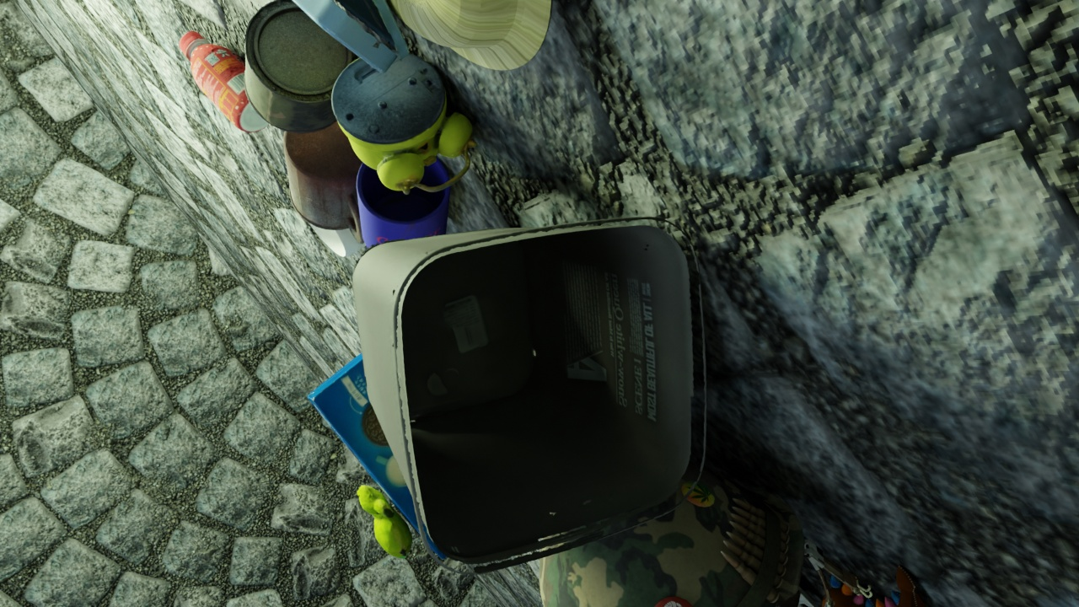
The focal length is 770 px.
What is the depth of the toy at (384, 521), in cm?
87.4
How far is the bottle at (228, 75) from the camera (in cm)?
91.5
